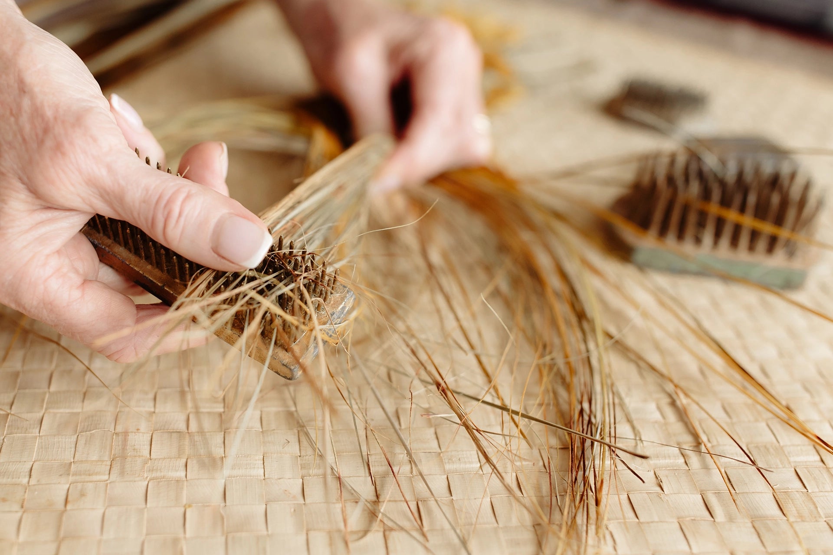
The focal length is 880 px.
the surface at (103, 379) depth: 32.9 centimeters
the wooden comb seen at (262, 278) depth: 29.7 centimeters
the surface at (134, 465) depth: 29.8 centimeters
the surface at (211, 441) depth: 31.1 centimeters
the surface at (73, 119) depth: 28.4 centimeters
